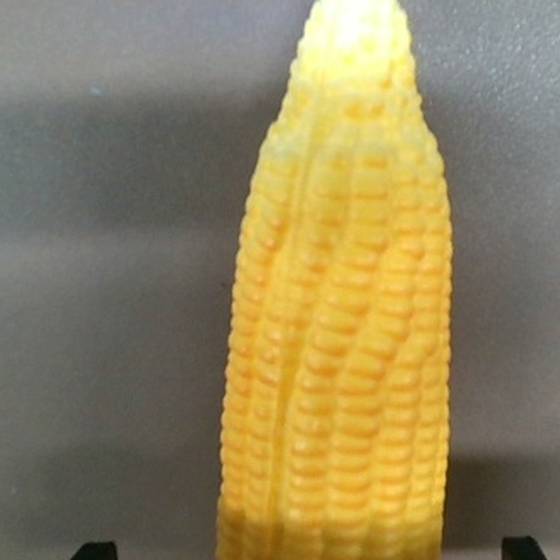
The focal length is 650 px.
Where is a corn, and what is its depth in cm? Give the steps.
Location: (335, 409)
Opposite edges: (230, 331), (449, 341)
Size in the image = sqrt((449 - 230)**2 + (341 - 331)**2) = 219 px
Actual size ~ 4.5 cm
Depth = focal length * actual size / size in the image = 650 * 4.5 / 219 = 13.4 cm
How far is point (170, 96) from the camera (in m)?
0.150
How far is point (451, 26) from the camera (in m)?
0.143
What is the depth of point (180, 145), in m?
0.152
